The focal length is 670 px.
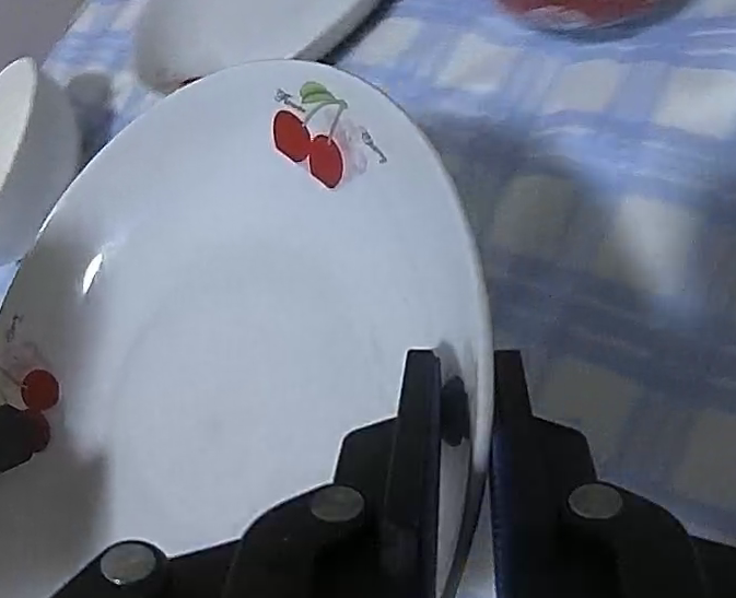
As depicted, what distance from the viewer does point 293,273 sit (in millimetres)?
171

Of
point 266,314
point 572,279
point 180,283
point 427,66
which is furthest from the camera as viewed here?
point 427,66

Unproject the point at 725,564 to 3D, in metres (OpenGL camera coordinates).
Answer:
(0.041, -0.034, -0.069)

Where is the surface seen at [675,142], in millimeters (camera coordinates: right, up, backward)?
(104, 52, -207)

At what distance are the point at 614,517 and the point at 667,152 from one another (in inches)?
6.65

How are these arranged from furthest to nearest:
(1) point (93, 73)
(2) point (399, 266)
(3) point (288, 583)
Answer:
(1) point (93, 73) > (2) point (399, 266) > (3) point (288, 583)

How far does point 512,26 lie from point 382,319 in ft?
0.587

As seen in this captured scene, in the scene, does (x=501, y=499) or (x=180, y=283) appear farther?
(x=180, y=283)

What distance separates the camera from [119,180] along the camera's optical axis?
203mm

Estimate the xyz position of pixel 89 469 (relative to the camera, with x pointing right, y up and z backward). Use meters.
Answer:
(-0.089, -0.056, -0.198)

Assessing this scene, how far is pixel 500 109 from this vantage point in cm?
25.7

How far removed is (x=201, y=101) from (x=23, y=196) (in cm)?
22.7

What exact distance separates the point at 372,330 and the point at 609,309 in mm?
100

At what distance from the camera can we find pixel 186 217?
7.77 inches

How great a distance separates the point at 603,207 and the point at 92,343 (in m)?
0.179

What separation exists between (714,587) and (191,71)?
36.7 centimetres

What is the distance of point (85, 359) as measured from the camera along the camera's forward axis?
0.696 feet

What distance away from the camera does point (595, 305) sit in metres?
0.215

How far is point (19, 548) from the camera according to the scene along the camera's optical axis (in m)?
0.187

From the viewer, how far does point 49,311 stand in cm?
21.6

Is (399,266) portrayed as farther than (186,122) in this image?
No

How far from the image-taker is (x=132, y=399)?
19.6 centimetres

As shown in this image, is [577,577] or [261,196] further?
[261,196]
